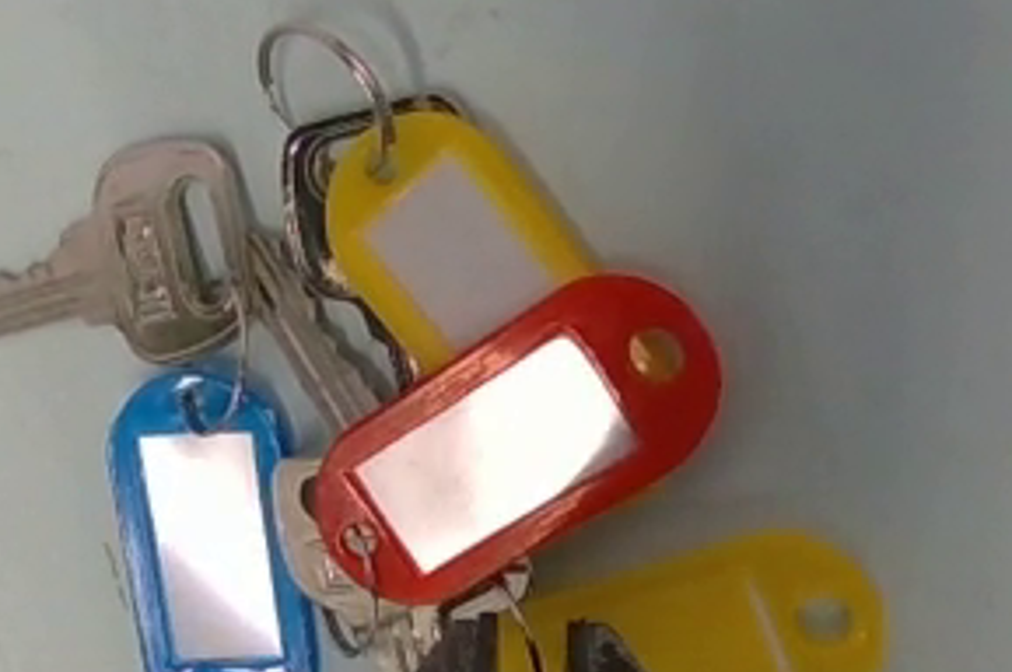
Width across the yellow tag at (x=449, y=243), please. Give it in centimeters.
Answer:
2.3 cm
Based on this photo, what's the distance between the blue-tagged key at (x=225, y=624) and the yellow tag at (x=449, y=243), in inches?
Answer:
2.3 in
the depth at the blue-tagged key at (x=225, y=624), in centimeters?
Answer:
17.6 cm
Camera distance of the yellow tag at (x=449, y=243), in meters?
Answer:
0.150 m
